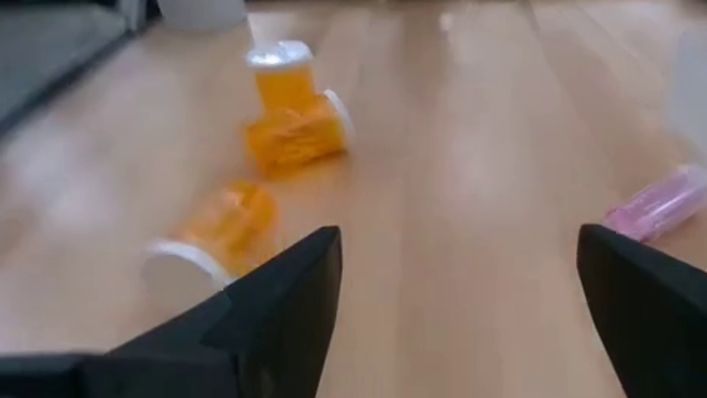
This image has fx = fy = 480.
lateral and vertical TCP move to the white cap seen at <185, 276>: 126 millimeters to the left, 74 millimeters down
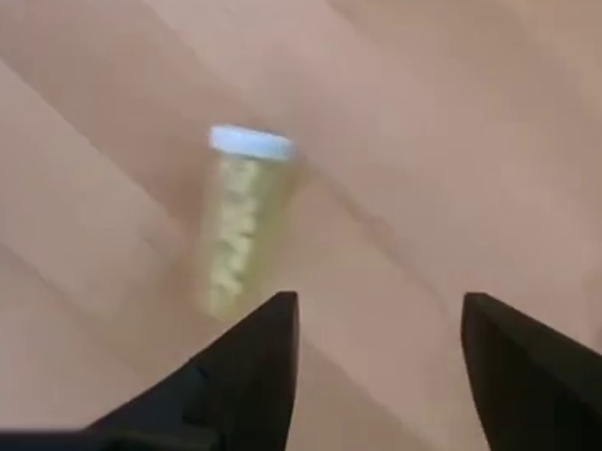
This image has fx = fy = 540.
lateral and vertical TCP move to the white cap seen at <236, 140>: 47 millimeters to the left, 17 millimeters up
